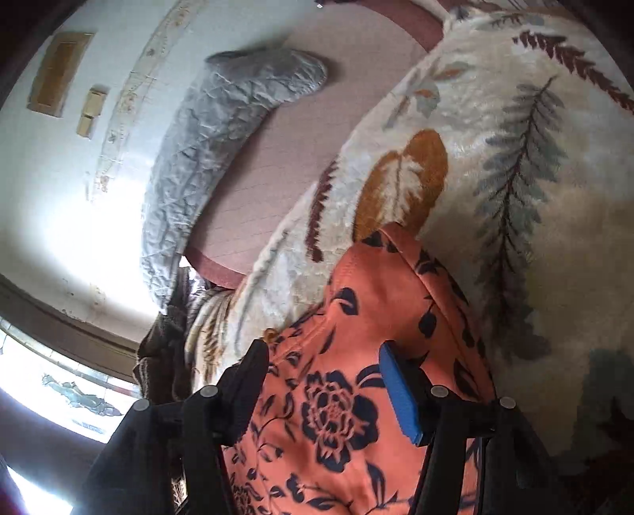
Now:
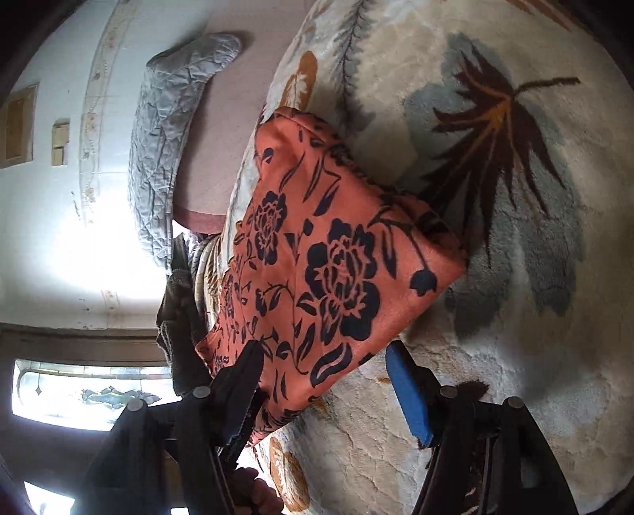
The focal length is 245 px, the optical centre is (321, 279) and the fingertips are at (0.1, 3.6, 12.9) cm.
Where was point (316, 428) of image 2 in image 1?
out of view
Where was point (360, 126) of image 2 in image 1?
[521, 349]
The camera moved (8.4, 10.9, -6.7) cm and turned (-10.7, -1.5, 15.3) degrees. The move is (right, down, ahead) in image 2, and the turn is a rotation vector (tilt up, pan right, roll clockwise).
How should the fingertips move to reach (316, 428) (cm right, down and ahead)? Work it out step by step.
Same point in image 1: out of view, so can't triangulate
Depth ≈ 19.8 cm
Right of the camera ≈ -0.5 cm
Down from the camera ≈ 13.9 cm
Offset = (right, down, depth) - fingertips = (-0.5, 13.9, 19.8) - (0.1, 3.6, 12.9) = (-0.6, 10.3, 6.9) cm
Between the fingers? no
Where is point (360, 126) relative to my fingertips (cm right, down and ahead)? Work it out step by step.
Same point in image 1: (521, 349)
Lens distortion: too large to triangulate
Depth ≈ 16.2 cm
Right of the camera ≈ 3.0 cm
Down from the camera ≈ -12.0 cm
Offset = (right, down, depth) - fingertips = (3.0, -12.0, 16.2) - (0.1, 3.6, 12.9) = (2.9, -15.6, 3.3) cm
Between the fingers? no
